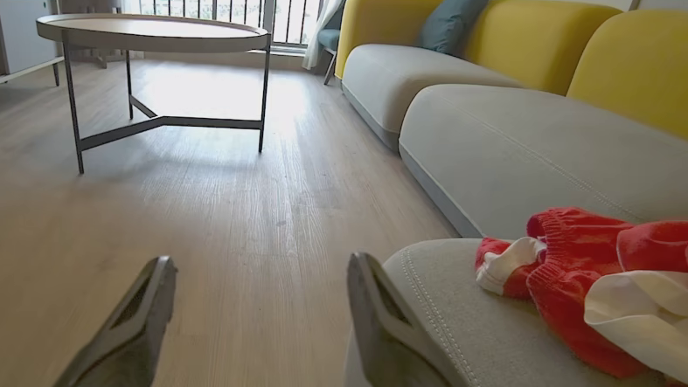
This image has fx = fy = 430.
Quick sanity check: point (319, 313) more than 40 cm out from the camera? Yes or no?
Yes
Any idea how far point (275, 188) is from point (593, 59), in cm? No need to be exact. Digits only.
119
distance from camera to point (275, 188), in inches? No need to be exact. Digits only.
57
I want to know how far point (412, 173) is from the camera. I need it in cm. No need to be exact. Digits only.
166
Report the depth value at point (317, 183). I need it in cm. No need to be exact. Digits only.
152
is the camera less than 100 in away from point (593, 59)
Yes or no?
Yes
